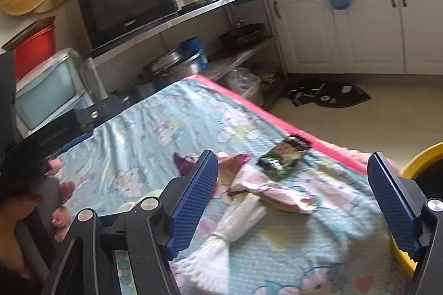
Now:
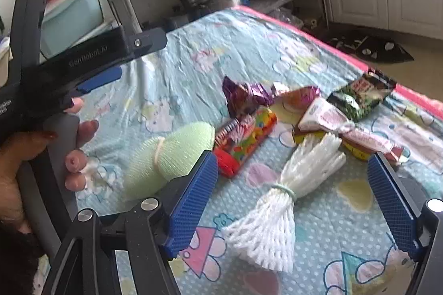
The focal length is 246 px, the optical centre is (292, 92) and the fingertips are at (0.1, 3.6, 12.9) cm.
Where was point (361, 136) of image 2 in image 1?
[276, 193]
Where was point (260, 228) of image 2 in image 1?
[200, 263]
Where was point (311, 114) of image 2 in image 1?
[239, 178]
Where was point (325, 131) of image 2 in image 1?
[248, 191]
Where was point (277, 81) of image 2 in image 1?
[220, 151]
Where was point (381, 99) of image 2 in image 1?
[300, 158]
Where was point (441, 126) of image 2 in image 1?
[351, 175]
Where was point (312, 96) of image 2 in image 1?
[241, 163]
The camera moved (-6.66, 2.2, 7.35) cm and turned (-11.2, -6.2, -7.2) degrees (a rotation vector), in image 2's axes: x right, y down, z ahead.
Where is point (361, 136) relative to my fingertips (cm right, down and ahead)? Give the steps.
Same point in image 1: (276, 193)
Lens distortion: too large to triangulate
Estimated depth ≈ 22.4 cm
Right of the camera ≈ 6.6 cm
Down from the camera ≈ 4.2 cm
Offset = (right, down, depth) - fingertips = (6.6, 4.2, 22.4) - (0.1, 3.6, 12.9) = (6.5, 0.6, 9.5) cm
Would closing now pinch that exact spot? no
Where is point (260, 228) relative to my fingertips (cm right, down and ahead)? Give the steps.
Same point in image 1: (200, 263)
Lens distortion: too large to triangulate
Estimated depth ≈ 16.3 cm
Right of the camera ≈ -2.4 cm
Down from the camera ≈ 10.2 cm
Offset = (right, down, depth) - fingertips = (-2.4, 10.2, 16.3) - (0.1, 3.6, 12.9) = (-2.5, 6.6, 3.4) cm
Would closing now pinch that exact spot? no
